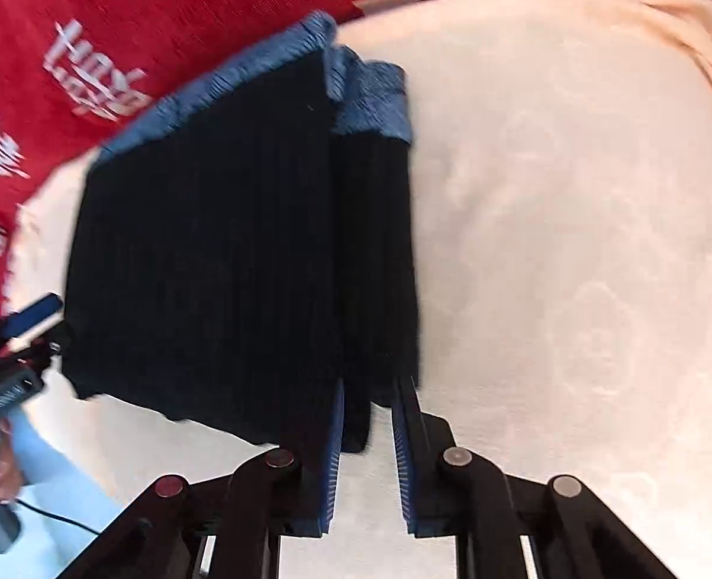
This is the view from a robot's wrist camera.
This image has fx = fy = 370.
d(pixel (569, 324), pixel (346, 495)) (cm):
14.4
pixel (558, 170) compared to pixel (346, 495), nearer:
pixel (558, 170)
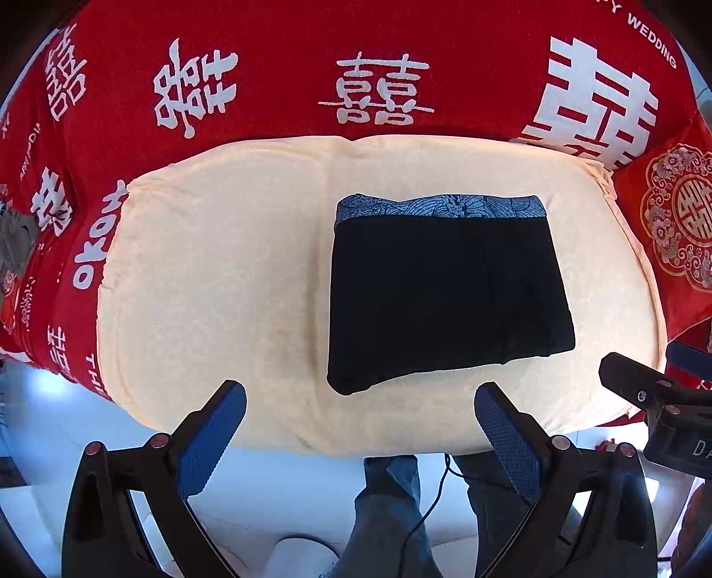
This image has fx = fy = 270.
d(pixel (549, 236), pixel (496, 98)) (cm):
26.9
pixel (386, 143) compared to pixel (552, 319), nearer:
pixel (552, 319)
